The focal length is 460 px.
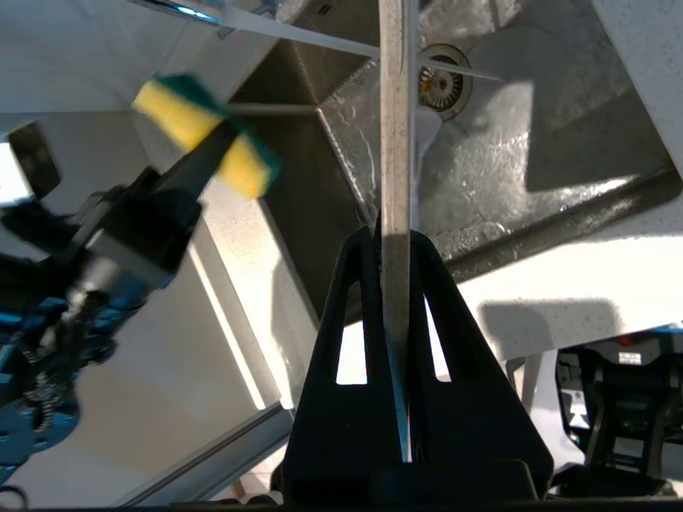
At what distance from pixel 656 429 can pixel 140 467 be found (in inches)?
38.91

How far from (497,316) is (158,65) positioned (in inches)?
27.71

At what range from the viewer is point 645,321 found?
40.6 centimetres

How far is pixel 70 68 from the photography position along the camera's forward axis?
0.725m

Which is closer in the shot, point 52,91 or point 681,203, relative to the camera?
point 681,203

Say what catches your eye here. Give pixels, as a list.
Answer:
- board (396, 142)

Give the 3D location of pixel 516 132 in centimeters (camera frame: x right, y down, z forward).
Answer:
(25.1, -17.6, 65.4)

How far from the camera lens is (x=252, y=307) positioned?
2.870ft

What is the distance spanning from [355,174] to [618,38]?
0.543 m

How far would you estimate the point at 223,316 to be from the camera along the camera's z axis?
88.2cm

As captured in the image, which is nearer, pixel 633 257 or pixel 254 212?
pixel 633 257

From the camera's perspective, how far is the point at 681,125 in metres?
0.356

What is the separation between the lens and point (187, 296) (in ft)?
2.825

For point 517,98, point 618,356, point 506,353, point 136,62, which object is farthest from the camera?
point 618,356

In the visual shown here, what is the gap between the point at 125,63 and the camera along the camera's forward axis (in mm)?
765

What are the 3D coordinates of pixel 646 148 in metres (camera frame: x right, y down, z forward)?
(0.367, -0.130, 0.546)

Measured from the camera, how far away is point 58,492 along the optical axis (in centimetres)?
61.3

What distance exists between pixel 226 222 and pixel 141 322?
0.762 ft
